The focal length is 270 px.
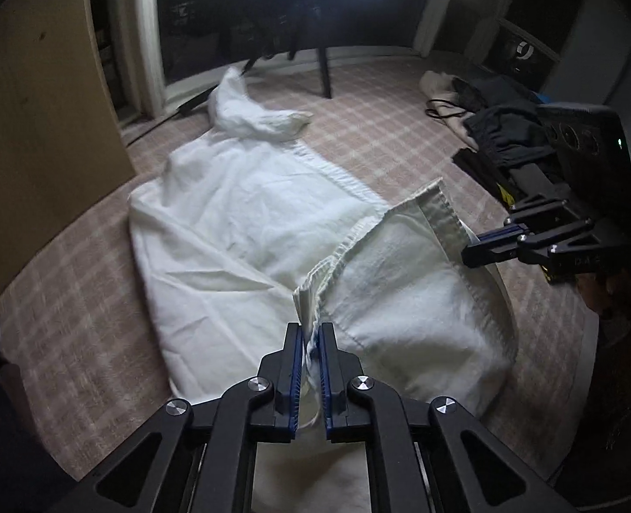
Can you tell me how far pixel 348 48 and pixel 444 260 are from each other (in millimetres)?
573

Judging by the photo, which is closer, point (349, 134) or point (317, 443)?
point (317, 443)

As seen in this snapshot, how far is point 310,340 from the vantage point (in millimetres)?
117

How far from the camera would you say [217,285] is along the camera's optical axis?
6.47 inches

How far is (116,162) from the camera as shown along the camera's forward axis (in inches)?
7.72

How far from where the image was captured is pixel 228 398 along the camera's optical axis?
0.069 metres

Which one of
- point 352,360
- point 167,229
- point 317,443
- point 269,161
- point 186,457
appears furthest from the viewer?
point 269,161

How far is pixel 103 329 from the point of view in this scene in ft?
0.495

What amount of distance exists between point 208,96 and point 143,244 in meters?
0.229

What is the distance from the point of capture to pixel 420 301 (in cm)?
15.9

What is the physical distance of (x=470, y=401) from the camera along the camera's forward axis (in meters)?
0.140

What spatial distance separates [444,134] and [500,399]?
0.370 metres

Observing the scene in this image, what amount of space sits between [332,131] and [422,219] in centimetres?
18.2

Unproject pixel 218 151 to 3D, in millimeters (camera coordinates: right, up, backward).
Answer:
(-92, 100, -229)

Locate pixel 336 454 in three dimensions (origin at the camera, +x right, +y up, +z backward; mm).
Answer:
(13, -115, -125)

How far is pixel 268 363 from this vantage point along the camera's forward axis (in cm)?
9.3

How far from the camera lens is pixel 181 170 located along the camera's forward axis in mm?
211

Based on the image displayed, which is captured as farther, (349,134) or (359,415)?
(349,134)

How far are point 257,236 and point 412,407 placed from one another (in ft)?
0.495

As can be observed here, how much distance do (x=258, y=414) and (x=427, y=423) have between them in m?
0.049

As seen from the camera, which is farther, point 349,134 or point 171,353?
point 349,134

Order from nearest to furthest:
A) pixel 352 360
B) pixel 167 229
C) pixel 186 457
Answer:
pixel 186 457 < pixel 352 360 < pixel 167 229

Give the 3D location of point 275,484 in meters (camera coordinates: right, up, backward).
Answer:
(-0.023, -0.135, -0.115)
